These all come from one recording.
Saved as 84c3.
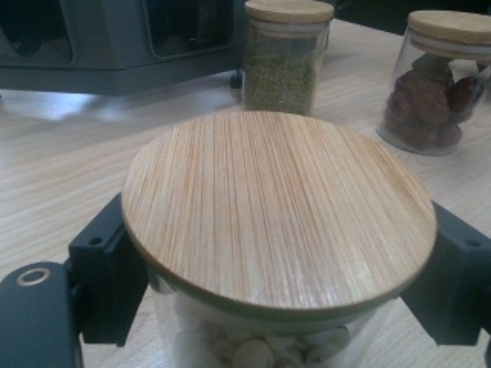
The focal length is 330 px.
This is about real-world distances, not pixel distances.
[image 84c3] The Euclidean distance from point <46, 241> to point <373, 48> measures 48.3 centimeters.
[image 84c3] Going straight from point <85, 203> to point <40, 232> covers 2.8 centimeters.
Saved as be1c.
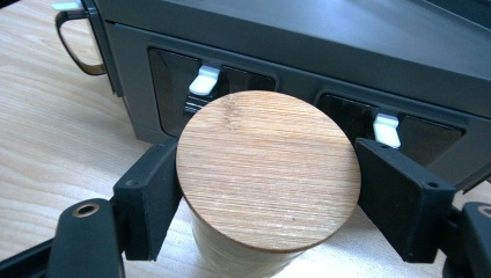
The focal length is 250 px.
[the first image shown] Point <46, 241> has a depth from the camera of 17.0 centimeters.
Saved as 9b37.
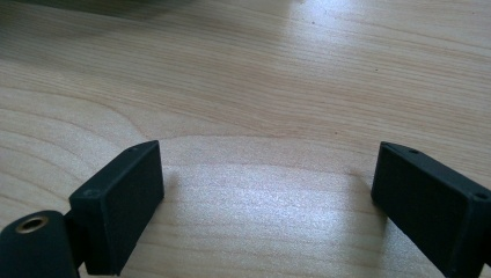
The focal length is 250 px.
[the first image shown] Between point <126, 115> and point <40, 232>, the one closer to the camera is point <40, 232>.
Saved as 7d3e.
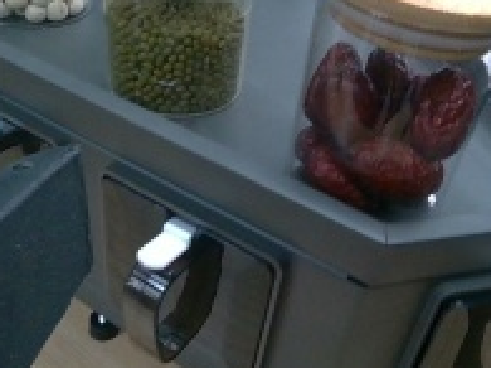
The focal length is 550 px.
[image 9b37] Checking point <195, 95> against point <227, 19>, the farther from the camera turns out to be point <227, 19>.
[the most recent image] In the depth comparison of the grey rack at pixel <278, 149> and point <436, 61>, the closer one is point <436, 61>.
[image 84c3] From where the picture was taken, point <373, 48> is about 48.4 centimeters away.
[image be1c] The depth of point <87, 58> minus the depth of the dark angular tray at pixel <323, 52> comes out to 19.3 centimeters.
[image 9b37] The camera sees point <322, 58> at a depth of 13.8 centimeters.
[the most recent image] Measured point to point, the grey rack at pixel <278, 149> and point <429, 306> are 8.8 centimeters apart.
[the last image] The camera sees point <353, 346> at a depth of 20.6 centimeters.
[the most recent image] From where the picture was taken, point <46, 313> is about 8.9 centimeters away.
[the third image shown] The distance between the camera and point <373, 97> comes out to 12.6 centimeters.
